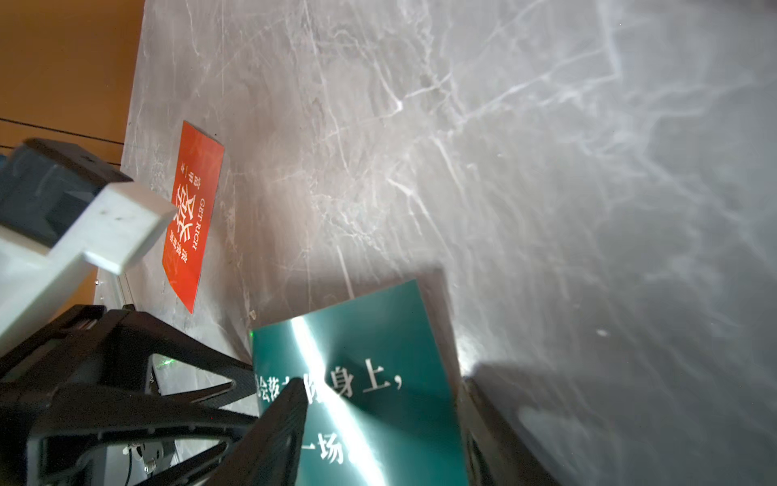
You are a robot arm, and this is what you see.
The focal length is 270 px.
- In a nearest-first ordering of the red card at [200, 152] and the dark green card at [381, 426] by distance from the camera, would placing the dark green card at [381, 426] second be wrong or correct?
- Wrong.
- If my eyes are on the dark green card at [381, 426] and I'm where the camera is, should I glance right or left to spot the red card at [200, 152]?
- Left.
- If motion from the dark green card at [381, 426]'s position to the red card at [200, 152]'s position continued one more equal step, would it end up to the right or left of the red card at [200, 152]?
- Left.
